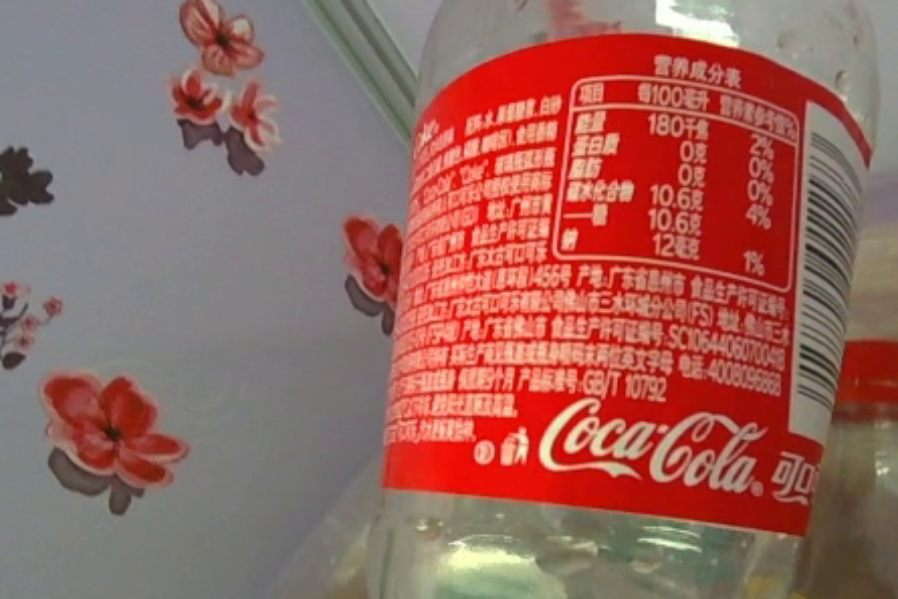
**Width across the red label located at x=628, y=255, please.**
49 mm.

